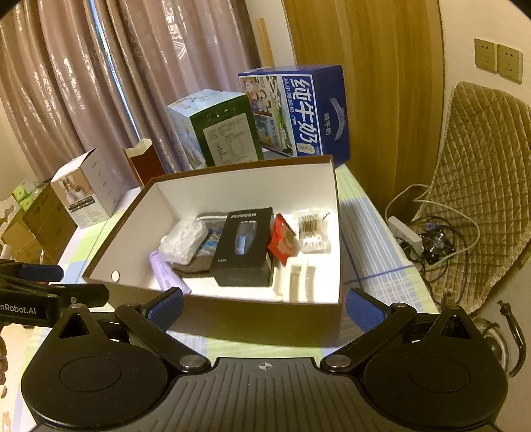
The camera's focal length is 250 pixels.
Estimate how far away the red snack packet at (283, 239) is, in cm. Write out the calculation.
Physical span ≈ 3.3 cm
Edges: (271, 236), (293, 242)
Span in the image = sqrt((293 - 271)^2 + (242 - 236)^2) = 23 px
Distance from the camera = focal length * physical span / span in the image = 250 * 3.3 / 23 = 35.9 cm
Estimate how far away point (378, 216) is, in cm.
40.4
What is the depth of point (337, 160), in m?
0.528
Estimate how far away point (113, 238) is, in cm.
34.4
